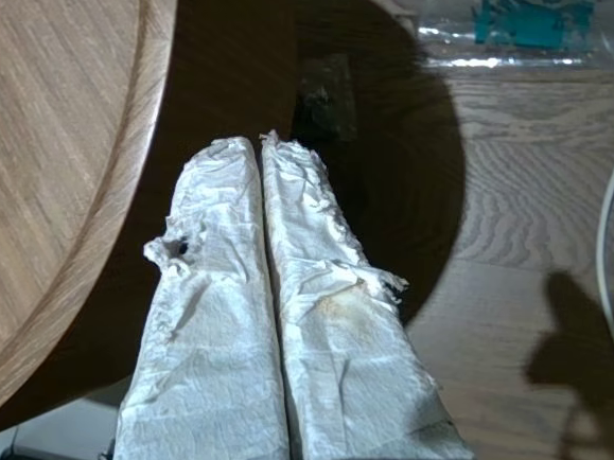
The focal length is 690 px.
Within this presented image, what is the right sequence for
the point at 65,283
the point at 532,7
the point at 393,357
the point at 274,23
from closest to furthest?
the point at 393,357, the point at 65,283, the point at 274,23, the point at 532,7

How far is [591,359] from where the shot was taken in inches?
29.58

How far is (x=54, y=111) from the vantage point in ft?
0.75

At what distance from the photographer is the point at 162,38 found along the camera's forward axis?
0.21 meters

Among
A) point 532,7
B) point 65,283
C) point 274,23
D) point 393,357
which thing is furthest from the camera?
point 532,7

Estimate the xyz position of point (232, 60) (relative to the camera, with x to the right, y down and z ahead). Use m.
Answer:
(-0.029, -0.066, 0.262)

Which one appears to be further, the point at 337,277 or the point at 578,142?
the point at 578,142

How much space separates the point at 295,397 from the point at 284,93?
0.26 m

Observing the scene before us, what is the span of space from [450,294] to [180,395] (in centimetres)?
72.8

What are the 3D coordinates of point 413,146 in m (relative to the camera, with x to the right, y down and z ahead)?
(0.113, -0.091, 0.772)

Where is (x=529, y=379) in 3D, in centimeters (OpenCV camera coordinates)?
(23.1, 15.8, 77.1)

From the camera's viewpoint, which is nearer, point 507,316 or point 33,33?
point 33,33

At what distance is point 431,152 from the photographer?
767mm

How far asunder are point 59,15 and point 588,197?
0.62m

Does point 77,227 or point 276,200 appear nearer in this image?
point 276,200

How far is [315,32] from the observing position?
0.79 meters

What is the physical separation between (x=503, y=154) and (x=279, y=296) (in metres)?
0.69

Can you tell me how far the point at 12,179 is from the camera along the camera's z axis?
231 mm

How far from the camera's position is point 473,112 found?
752 mm

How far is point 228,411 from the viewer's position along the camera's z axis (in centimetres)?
7.3

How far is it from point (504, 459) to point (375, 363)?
0.78m

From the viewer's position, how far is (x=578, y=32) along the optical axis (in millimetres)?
664

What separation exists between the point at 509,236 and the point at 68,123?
60.6 centimetres
